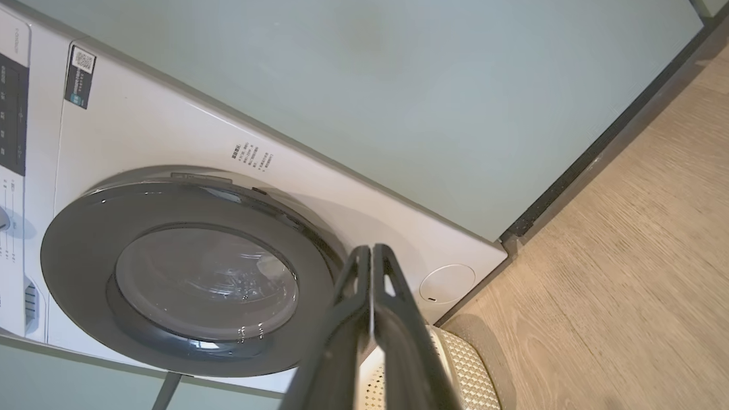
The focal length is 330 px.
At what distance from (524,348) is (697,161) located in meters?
0.371

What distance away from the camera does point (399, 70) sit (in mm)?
392

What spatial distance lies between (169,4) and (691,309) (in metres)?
0.675

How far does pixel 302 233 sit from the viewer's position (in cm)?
45.9

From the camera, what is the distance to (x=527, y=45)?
0.391 m

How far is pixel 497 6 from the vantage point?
1.194 ft

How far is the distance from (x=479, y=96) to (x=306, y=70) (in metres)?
0.221

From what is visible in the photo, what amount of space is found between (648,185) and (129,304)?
877 millimetres

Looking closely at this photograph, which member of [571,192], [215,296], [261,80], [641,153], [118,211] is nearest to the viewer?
[261,80]

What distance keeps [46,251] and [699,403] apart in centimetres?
85.4

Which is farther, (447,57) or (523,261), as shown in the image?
(523,261)

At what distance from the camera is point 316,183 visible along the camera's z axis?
0.465 m

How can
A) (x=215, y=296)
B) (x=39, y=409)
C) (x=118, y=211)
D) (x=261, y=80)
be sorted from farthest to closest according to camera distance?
(x=39, y=409) > (x=215, y=296) > (x=118, y=211) > (x=261, y=80)

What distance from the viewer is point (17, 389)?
26.75 inches

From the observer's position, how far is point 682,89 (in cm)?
47.2

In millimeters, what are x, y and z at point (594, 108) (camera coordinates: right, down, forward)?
(326, -138, 447)

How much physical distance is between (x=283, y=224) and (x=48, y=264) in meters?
0.366

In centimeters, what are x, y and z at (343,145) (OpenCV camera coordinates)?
(-2.9, -8.0, 43.7)

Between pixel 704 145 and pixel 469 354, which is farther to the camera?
pixel 469 354

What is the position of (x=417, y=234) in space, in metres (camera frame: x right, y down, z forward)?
(0.089, 0.050, 0.539)

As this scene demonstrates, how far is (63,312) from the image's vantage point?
56.1 cm

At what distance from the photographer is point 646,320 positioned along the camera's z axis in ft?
1.292

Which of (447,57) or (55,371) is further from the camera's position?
(55,371)
